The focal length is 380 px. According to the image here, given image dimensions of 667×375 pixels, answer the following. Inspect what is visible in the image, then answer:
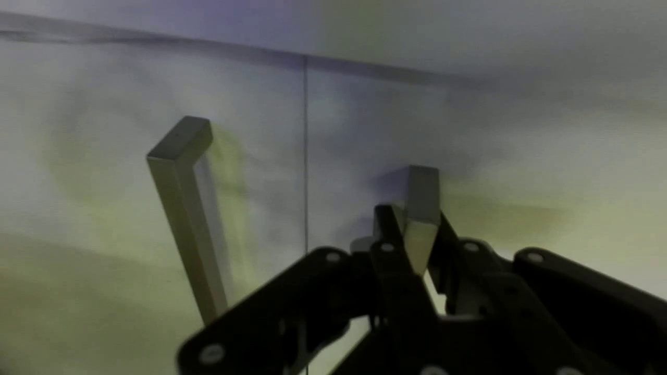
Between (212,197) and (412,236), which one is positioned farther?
(212,197)

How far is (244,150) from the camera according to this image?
0.592 ft

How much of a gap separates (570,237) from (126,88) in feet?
0.693

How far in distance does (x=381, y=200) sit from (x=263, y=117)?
66 mm

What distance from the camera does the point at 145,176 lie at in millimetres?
208

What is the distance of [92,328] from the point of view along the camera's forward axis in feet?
1.231

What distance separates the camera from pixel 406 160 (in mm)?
165

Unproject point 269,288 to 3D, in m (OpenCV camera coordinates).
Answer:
(-0.019, 0.027, 0.105)

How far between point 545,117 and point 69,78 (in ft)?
0.667

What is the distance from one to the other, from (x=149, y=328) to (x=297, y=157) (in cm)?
26.5

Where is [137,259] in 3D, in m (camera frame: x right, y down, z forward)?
(-0.139, 0.049, 0.268)

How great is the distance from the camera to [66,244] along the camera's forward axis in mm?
274

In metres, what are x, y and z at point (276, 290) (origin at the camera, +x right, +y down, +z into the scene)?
(-0.016, 0.028, 0.104)

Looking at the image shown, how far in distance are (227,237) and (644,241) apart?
0.682ft

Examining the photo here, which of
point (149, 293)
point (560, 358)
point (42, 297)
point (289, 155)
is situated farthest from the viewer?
point (42, 297)

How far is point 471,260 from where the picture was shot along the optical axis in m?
0.120

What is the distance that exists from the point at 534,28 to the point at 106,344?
0.461 metres

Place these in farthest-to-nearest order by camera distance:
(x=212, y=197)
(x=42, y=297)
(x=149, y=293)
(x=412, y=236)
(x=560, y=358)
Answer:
1. (x=42, y=297)
2. (x=149, y=293)
3. (x=212, y=197)
4. (x=412, y=236)
5. (x=560, y=358)

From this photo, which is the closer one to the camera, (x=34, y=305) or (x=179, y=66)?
(x=179, y=66)

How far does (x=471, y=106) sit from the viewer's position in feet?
0.470

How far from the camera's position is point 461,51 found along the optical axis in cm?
11.5

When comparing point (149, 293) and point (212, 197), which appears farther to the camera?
point (149, 293)

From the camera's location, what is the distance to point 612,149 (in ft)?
0.470
